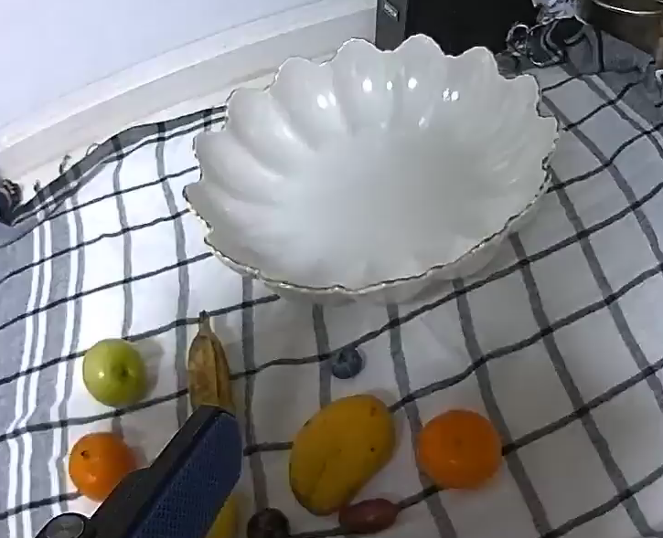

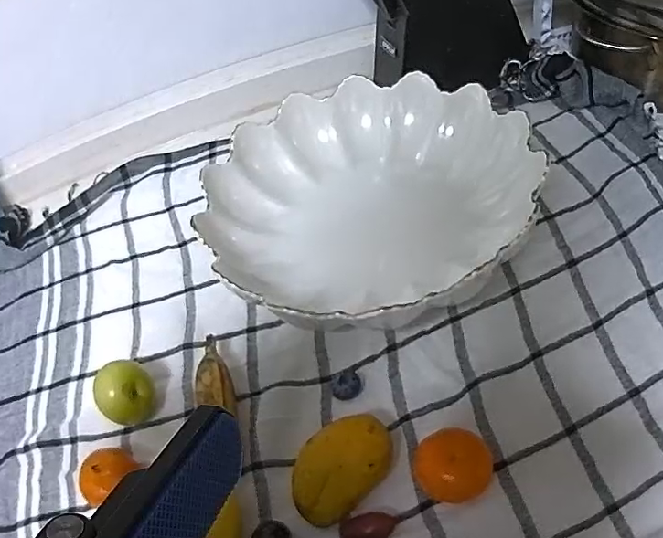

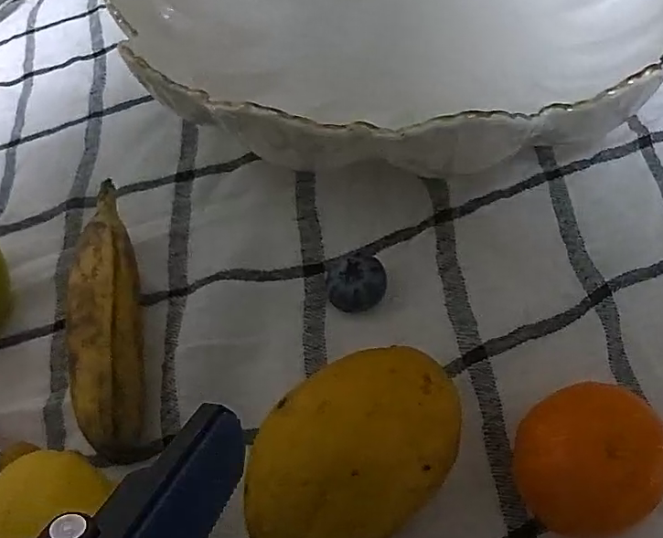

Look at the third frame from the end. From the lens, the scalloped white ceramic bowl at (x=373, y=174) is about 47.4 centimeters away.
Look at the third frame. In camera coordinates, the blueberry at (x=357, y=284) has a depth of 19.0 centimeters.
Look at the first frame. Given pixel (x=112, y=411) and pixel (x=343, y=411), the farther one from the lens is pixel (x=112, y=411).
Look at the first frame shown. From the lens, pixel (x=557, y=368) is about 33.6 centimeters away.
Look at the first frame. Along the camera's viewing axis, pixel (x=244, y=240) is 42.4 centimeters out.
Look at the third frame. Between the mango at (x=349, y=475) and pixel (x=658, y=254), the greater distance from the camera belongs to pixel (x=658, y=254).
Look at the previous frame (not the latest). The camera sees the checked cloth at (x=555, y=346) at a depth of 37.5 centimeters.
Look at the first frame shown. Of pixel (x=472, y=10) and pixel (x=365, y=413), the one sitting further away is pixel (x=472, y=10).
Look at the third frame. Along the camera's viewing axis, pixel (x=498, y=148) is 16.7 centimeters out.
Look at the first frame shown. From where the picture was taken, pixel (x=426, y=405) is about 34.4 centimeters away.
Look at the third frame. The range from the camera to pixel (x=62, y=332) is 21.0 centimeters.
